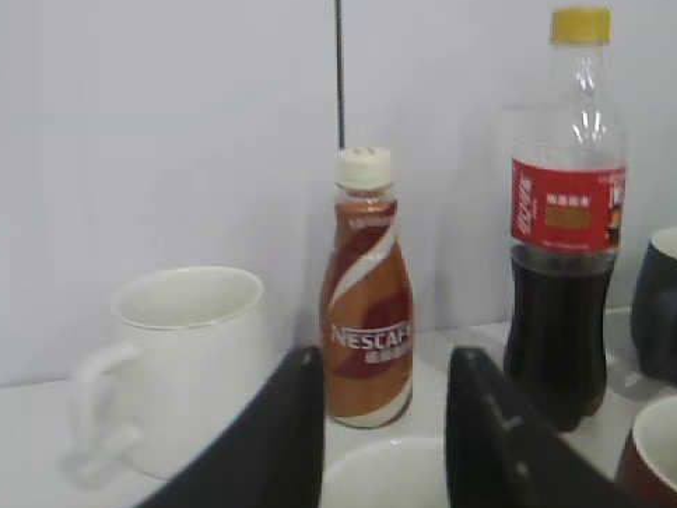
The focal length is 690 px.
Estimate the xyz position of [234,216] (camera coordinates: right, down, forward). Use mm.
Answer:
(-70, -26, 468)

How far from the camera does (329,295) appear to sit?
0.398m

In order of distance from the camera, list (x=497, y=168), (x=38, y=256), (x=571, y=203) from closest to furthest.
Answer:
(x=571, y=203) < (x=38, y=256) < (x=497, y=168)

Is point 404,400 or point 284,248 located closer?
point 404,400

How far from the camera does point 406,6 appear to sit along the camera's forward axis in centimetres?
44.3

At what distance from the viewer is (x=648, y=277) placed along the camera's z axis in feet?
1.486

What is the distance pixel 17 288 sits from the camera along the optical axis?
1.489 feet

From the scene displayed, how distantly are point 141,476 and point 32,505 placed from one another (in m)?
0.052

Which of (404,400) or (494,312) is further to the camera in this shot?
(494,312)

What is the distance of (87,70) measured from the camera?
0.418 meters

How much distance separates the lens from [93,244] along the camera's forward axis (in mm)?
454

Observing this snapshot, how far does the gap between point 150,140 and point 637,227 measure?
0.379 m

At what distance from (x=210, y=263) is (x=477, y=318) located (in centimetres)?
21.0

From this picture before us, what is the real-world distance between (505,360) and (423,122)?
17.0cm

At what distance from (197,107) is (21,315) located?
0.177 m

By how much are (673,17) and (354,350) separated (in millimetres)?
345

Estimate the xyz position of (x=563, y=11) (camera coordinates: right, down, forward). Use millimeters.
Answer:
(118, -127, 351)

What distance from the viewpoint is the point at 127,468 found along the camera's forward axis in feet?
1.270

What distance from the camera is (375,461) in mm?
255

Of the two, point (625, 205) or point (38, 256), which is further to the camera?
point (625, 205)

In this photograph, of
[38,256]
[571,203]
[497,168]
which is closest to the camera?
[571,203]

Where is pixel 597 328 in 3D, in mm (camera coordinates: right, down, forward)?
(150, 43, 397)

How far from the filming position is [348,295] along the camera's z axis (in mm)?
390
